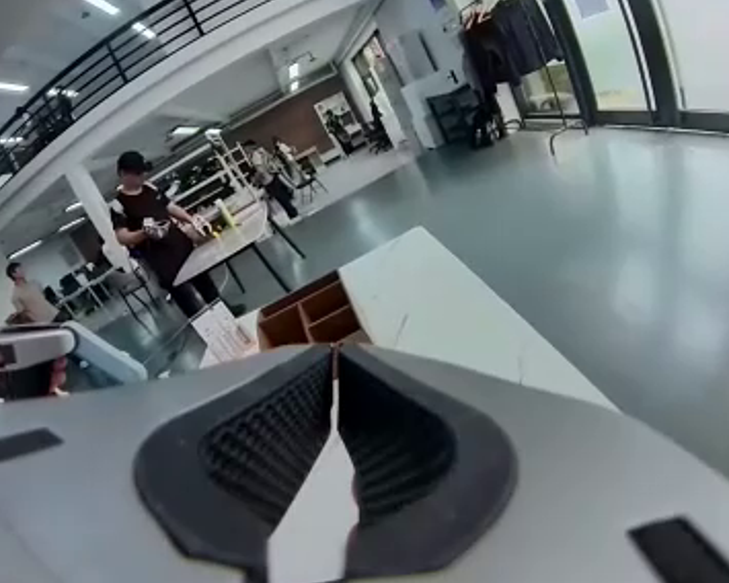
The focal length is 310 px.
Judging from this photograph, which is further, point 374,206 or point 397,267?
point 374,206

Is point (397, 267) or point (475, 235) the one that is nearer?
point (397, 267)

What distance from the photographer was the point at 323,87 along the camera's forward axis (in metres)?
4.603

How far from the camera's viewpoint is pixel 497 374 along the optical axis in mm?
423

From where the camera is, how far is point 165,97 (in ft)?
9.352

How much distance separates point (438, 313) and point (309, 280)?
7.453 ft

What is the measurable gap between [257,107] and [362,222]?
338.1 cm

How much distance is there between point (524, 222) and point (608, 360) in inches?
44.07

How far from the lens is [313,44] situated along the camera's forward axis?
3975mm

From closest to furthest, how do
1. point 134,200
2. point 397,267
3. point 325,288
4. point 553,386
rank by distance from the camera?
1. point 553,386
2. point 325,288
3. point 397,267
4. point 134,200

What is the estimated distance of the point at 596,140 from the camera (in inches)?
81.60

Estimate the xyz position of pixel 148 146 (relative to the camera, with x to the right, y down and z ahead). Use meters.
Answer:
(-3.913, -2.391, 4.387)

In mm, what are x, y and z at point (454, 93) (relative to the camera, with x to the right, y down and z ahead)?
(1138, -2291, 3119)

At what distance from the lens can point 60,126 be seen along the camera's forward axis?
2960mm

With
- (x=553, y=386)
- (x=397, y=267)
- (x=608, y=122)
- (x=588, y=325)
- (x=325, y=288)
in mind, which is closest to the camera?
(x=553, y=386)

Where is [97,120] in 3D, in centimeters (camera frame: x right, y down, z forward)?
(-341.7, -194.0, 269.7)

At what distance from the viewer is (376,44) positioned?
13.494 feet

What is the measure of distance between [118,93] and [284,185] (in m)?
2.736

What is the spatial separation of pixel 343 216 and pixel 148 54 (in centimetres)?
345.0

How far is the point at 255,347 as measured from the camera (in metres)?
0.772

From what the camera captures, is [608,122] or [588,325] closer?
[588,325]

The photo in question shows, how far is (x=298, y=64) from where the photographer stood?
13.307ft

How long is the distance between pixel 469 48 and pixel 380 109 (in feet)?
8.704
